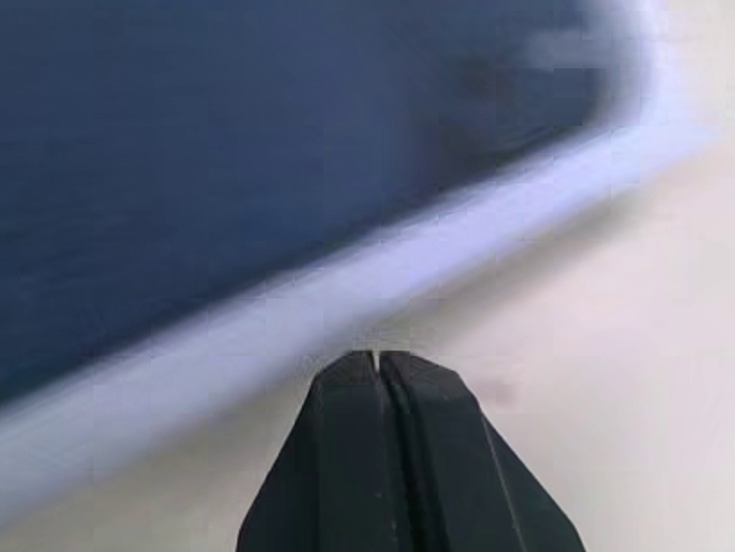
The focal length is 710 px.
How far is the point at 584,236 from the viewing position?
0.16 meters

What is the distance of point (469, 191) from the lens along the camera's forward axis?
122mm

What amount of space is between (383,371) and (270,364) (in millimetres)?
17

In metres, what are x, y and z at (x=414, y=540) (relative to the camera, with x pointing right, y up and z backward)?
(0.004, -0.024, -0.064)

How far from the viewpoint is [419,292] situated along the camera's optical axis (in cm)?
11.4

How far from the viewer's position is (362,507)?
2.51 inches

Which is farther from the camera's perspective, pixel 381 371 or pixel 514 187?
pixel 514 187

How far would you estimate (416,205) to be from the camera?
114 mm

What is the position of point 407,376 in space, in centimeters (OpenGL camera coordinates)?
(0.5, -1.2, -8.3)

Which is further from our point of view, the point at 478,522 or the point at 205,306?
the point at 205,306

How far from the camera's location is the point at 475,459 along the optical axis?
7.0cm

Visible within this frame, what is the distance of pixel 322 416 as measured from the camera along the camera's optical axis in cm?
7.4

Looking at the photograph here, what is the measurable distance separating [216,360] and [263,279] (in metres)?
0.01

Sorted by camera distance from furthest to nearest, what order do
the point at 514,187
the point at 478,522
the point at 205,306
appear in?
the point at 514,187 → the point at 205,306 → the point at 478,522

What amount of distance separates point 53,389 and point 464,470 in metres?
0.05

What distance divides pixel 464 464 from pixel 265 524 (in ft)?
0.07

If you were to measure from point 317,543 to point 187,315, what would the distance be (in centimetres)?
3.9

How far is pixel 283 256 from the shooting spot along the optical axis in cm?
9.8

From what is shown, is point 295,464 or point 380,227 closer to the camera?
point 295,464

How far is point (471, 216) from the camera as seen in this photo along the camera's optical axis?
0.12 metres

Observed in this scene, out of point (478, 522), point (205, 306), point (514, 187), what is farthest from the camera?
point (514, 187)

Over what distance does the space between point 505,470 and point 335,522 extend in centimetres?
1.9

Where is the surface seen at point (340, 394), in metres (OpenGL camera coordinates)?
(-0.003, -0.013, -0.078)
